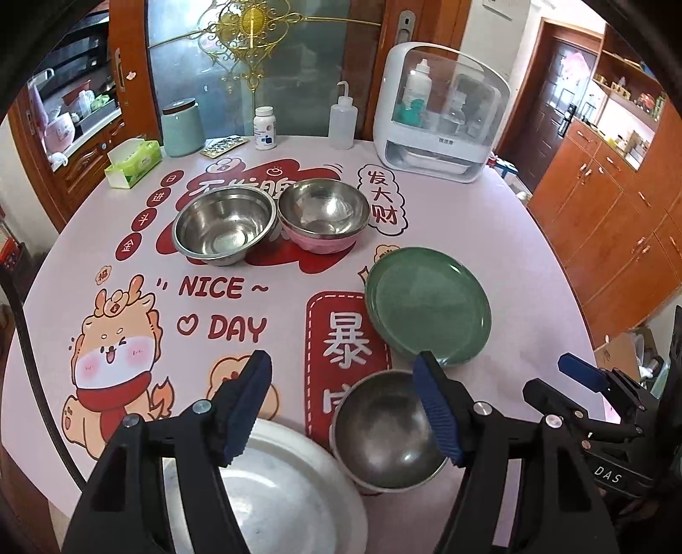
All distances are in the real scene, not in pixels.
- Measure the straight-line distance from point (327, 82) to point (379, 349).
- My estimate is 627 mm.
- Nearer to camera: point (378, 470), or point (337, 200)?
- Point (378, 470).
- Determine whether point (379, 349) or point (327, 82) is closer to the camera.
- Point (379, 349) is the nearer one.
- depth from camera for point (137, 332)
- It's roughly 265 mm from the lens.
